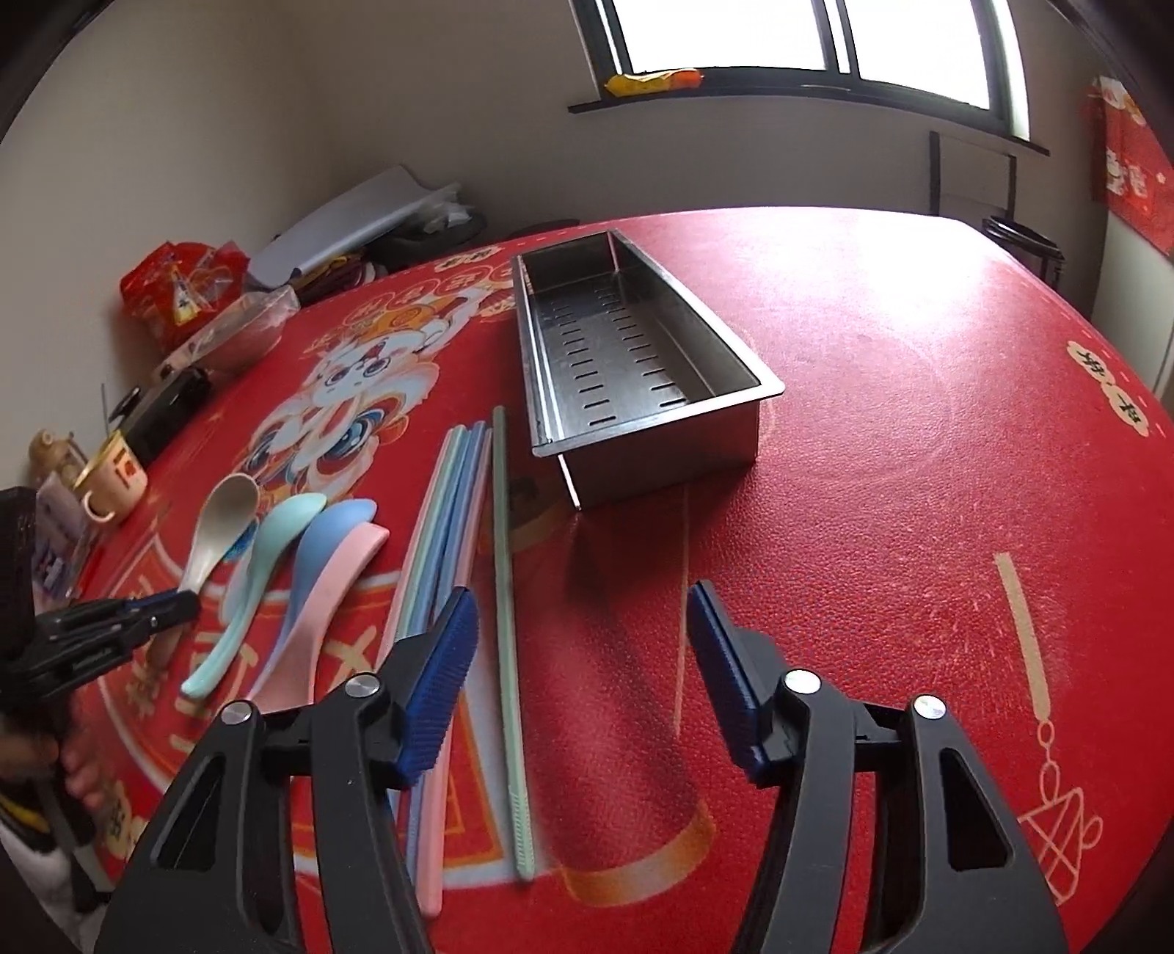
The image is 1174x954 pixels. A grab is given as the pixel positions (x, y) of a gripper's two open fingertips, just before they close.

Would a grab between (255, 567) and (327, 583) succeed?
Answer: No

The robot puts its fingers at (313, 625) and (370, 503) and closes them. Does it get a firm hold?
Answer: No

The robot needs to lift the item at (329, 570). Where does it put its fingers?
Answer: [[282, 591], [373, 608]]

